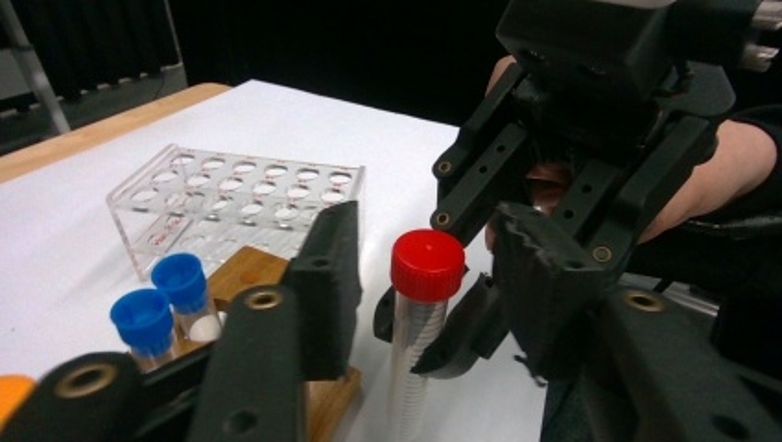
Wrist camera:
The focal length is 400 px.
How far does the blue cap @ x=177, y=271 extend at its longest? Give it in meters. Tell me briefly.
0.020 metres.
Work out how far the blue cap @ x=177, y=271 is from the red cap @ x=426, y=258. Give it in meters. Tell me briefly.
Best guess: 0.090 metres.
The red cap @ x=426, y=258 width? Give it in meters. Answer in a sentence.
It's about 0.020 metres across.
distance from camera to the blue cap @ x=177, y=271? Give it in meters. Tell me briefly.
Around 0.140 metres.
